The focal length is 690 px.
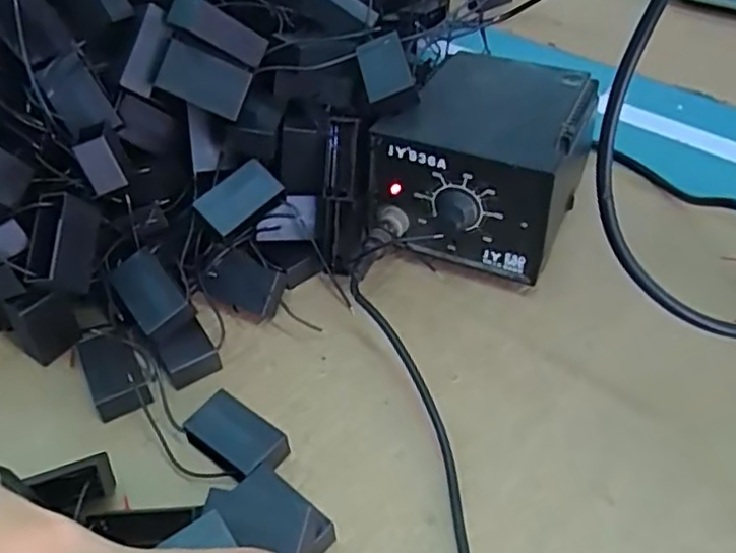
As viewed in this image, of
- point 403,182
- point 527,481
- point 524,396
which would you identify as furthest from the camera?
point 403,182

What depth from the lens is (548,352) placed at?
40.0 cm

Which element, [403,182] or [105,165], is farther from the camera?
[403,182]

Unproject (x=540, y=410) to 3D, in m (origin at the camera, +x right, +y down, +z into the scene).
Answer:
(0.093, 0.073, 0.372)

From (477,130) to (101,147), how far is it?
21.1cm

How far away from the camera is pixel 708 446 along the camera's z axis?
1.125ft

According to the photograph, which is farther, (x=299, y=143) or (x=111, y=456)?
(x=299, y=143)

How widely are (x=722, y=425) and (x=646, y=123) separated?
0.28 meters

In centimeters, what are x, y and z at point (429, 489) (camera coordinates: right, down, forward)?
(3.0, 10.5, 33.7)

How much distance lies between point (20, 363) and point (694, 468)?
375 millimetres

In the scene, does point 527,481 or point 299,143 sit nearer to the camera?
point 527,481

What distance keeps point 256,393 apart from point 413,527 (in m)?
0.11

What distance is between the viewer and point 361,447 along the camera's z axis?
357 millimetres

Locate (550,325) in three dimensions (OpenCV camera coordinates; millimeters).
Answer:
(111, 30, 415)

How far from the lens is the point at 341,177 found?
1.388 feet

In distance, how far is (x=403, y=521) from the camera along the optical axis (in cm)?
32.8

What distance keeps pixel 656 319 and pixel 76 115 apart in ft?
1.16

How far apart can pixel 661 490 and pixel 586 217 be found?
0.643 feet

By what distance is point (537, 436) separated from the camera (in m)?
0.36

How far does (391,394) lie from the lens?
14.97 inches

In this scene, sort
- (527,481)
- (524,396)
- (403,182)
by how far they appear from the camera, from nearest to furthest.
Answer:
(527,481) → (524,396) → (403,182)

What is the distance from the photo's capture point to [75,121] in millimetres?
392

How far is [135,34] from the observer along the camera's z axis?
390mm
